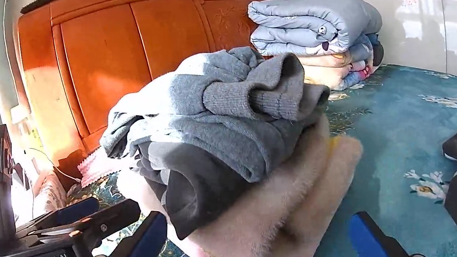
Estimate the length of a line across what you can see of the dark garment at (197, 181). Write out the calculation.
Real size ≈ 6.8 cm
Endpoints: (173, 142), (218, 216)
Size in the image = √((218 − 173)² + (216 − 142)²) = 87 px
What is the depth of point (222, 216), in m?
0.168
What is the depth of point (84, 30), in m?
0.489
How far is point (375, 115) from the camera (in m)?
0.453
